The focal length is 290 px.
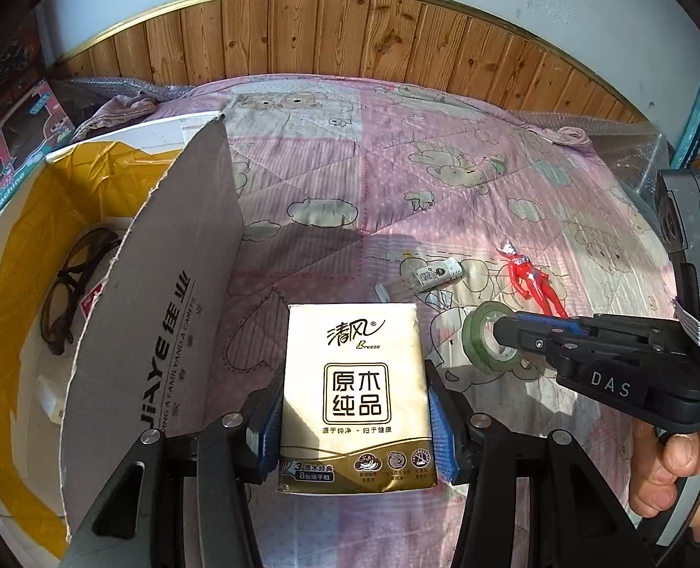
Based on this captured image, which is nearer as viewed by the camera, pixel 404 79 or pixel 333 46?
pixel 333 46

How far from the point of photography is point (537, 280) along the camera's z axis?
23.8 centimetres

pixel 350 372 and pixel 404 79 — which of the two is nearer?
pixel 350 372

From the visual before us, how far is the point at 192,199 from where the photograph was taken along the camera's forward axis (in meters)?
0.137

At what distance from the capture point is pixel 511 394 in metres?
0.190

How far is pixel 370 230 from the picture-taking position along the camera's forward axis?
0.264m

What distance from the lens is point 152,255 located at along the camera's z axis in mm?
106

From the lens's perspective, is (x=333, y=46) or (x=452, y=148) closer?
(x=452, y=148)

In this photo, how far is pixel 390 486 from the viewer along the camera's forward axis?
0.076m

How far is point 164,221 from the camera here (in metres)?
0.112

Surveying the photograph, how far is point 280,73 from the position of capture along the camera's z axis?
45.0 cm

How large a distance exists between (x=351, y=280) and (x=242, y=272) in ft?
0.301

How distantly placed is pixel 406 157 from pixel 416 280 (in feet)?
0.632

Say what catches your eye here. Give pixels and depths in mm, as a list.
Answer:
- pink quilt (403, 171): 323 mm
- cardboard box (160, 320): 114 mm

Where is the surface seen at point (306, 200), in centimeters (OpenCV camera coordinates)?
(-4.4, -8.4, 27.8)

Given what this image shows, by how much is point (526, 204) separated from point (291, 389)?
0.376 m

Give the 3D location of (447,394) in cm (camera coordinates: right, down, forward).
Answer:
(3.4, 3.8, 9.0)

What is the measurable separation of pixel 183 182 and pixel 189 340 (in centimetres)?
8.8
